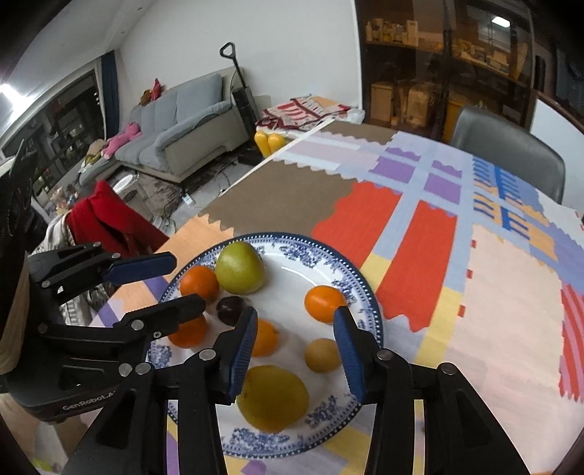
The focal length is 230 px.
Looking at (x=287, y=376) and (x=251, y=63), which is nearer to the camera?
(x=287, y=376)

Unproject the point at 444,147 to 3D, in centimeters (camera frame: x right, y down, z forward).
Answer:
(32.2, -22.7, 37.2)

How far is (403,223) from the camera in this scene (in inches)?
9.83

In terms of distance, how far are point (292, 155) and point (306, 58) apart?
1.368m

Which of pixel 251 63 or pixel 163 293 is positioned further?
pixel 251 63

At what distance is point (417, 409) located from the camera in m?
0.126

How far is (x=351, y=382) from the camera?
76 millimetres

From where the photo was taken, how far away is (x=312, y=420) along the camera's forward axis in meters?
0.129

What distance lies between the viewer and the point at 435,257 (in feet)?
0.699

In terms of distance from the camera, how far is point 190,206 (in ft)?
5.230

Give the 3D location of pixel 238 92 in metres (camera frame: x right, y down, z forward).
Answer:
(-0.438, -1.224, 1.373)

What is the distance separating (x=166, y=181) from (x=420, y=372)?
246.4 centimetres

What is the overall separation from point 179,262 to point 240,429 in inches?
8.02

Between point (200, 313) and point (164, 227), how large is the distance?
65.54 inches

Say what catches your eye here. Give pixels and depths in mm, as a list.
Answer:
- round orange mandarin (266, 337): 157 mm

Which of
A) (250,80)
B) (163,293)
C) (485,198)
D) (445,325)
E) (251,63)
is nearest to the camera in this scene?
(445,325)

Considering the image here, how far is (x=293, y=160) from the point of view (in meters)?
0.375

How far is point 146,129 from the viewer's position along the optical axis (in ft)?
7.726
